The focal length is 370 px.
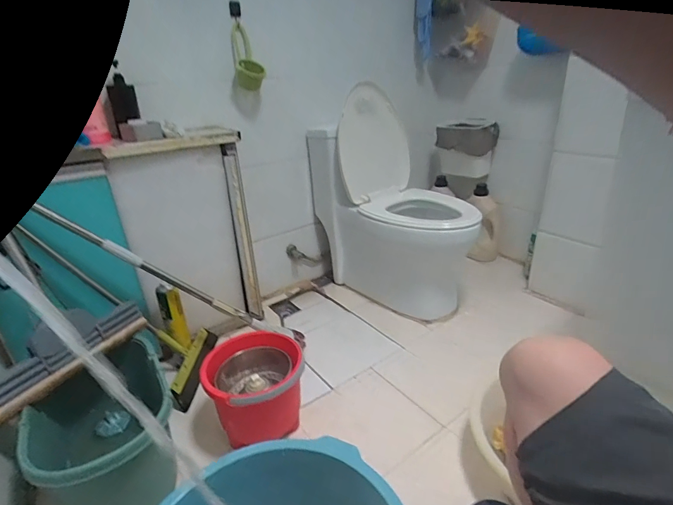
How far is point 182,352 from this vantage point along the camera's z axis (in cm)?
112.0

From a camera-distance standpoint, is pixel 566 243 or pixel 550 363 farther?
pixel 566 243

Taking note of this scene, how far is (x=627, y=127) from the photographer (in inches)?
30.54

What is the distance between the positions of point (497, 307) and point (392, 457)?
2.380ft

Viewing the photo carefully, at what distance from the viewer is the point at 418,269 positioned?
1.269 m

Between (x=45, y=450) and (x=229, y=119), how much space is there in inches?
40.83

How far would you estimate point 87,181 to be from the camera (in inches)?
34.75

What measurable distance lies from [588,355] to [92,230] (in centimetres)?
102.5

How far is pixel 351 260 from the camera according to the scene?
4.689ft

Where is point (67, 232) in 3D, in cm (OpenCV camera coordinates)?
(-63.6, -4.7, 87.0)

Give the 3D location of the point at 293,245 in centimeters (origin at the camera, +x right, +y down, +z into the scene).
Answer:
(-17.6, -2.7, 149.4)

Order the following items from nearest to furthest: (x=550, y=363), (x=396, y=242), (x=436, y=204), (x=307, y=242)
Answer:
(x=550, y=363) < (x=396, y=242) < (x=436, y=204) < (x=307, y=242)

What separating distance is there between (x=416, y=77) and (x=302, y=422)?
4.434 feet

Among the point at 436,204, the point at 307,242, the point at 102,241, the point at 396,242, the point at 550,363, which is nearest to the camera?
the point at 550,363

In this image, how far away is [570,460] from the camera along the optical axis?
423mm

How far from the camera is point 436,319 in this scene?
1.362 metres

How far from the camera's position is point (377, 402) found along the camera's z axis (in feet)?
3.501

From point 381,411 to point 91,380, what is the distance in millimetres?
767

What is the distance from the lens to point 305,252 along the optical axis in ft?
4.998

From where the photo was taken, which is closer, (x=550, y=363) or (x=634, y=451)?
(x=634, y=451)

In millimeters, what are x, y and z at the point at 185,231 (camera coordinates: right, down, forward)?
(-467, -64, 1139)

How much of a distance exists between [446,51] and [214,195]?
879mm

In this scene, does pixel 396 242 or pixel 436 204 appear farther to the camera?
pixel 436 204
